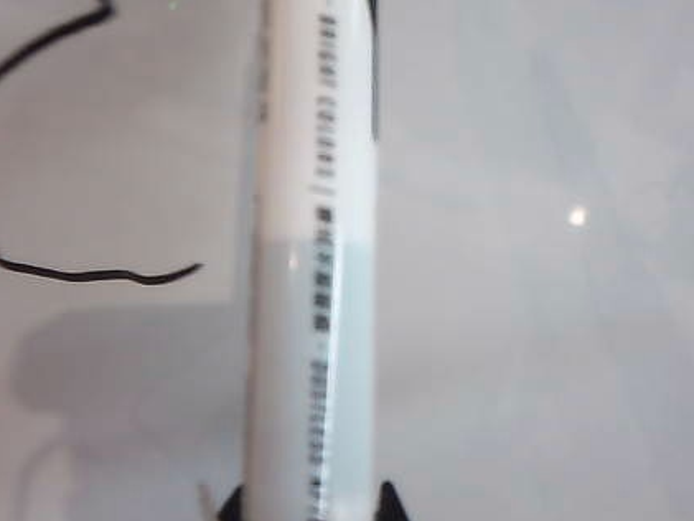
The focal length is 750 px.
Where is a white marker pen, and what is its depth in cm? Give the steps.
Location: (307, 475)
Opposite edges: (256, 207), (373, 207)
Apparent span = 373 - 256 = 117 px
True span ≈ 1.4 cm
Depth = focal length * true span / apparent span = 750 * 1.4 / 117 = 9.0 cm
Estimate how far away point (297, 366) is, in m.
0.083
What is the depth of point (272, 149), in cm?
8.6
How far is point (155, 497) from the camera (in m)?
0.241
